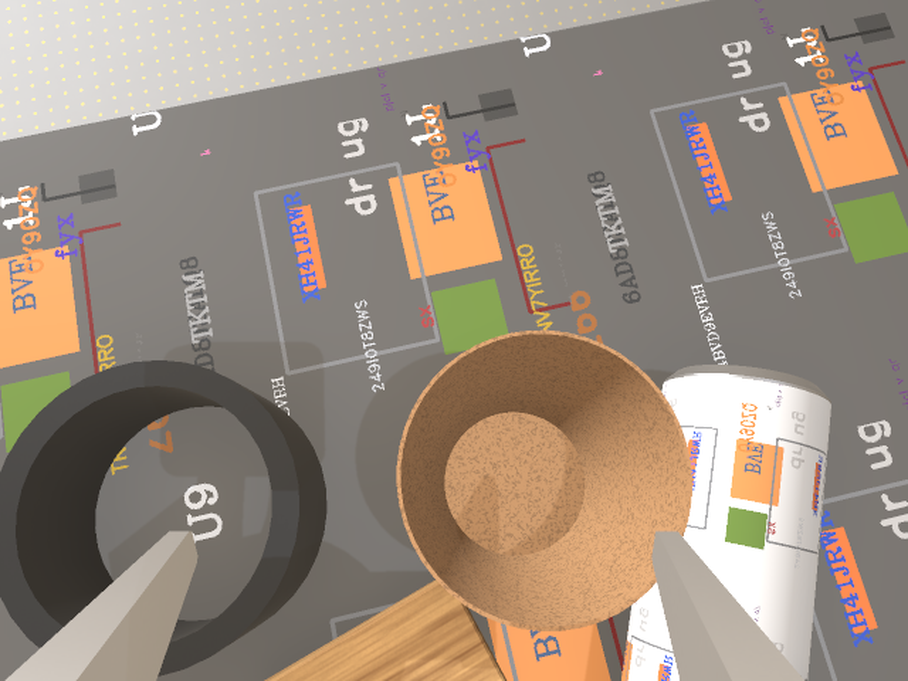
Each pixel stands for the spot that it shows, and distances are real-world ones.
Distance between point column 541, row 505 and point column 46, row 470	16.4 cm
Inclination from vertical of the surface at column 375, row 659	90 deg
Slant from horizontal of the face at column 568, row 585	83 deg
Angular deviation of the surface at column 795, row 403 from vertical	77 deg
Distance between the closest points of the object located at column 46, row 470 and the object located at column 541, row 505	3.6 cm
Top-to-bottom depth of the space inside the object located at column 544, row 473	8.3 cm
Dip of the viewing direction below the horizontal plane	77 deg
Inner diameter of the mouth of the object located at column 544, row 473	7.2 cm
